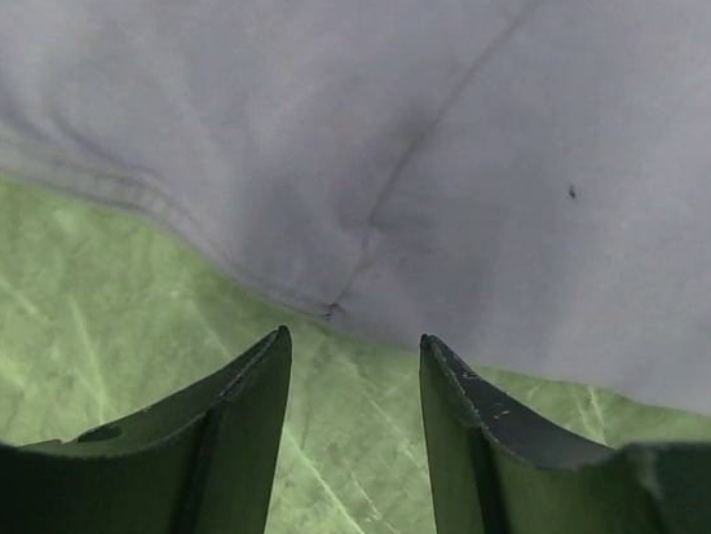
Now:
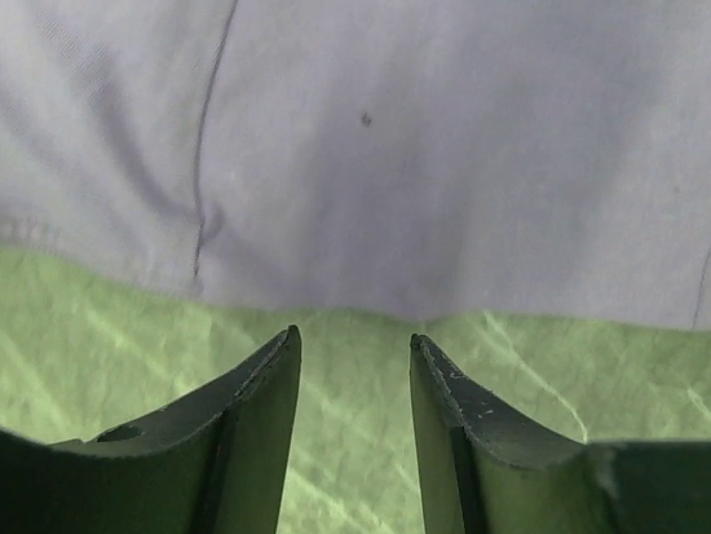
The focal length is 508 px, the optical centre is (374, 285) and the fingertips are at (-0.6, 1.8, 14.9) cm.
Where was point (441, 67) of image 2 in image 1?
[659, 165]
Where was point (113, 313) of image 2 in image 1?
[216, 309]
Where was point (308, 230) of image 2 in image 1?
[470, 283]
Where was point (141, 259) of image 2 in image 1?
[281, 272]
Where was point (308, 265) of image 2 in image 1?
[461, 314]
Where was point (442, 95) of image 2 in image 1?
[650, 190]
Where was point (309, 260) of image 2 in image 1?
[464, 309]
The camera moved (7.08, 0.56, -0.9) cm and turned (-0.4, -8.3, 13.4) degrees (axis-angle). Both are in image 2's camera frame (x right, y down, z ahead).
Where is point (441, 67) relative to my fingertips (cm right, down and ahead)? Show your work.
Same point in image 1: (659, 165)
Lens distortion: small
Corrected for the turn = (659, 165) rotated by (0.4, 8.3, -13.4) degrees = (724, 72)
Shift in x = 724 - 441 = 283 px
Pixels from centre = 724 - 374 = 350 px
Depth = (focal length × move right - pixels from centre × move ahead) / shift = (508 × 7.08 - 350 × (-0.9)) / 283 = (3596.64 - (-315)) / 283 = 3911.64 / 283 = 13.8 cm
Right of the camera = (x - centre x) × depth / focal length = (441 - 374) × 13.8 / 508 = 1.8 cm
Down from the camera = (y - centre y) × depth / focal length = (67 - 285) × 13.8 / 508 = -5.9 cm
From the fingertips = (right, down, depth) - fingertips = (1.8, -5.9, 13.8) - (-0.6, 1.8, 14.9) = (2.4, -7.7, -1.1) cm
If I closed now, would that point be between the fingertips? no
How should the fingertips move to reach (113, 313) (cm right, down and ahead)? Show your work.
Same point in image 1: (216, 309)
Lens distortion: small
Corrected for the turn = (216, 309) rotated by (0.4, 8.3, -13.4) degrees = (302, 331)
Shift in x = 302 - 113 = 189 px
Pixels from centre = 302 - 374 = -72 px
Depth = (focal length × move right - pixels from centre × move ahead) / shift = (508 × 7.08 - (-72) × (-0.9)) / 189 = (3596.64 - 64.8) / 189 = 3531.84 / 189 = 18.7 cm
Right of the camera = (x - centre x) × depth / focal length = (113 - 374) × 18.7 / 508 = -9.6 cm
Down from the camera = (y - centre y) × depth / focal length = (313 - 285) × 18.7 / 508 = 1.0 cm
From the fingertips = (right, down, depth) - fingertips = (-9.6, 1.0, 18.7) - (-0.6, 1.8, 14.9) = (-9.0, -0.8, 3.8) cm
If I closed now, would that point be between the fingertips? no
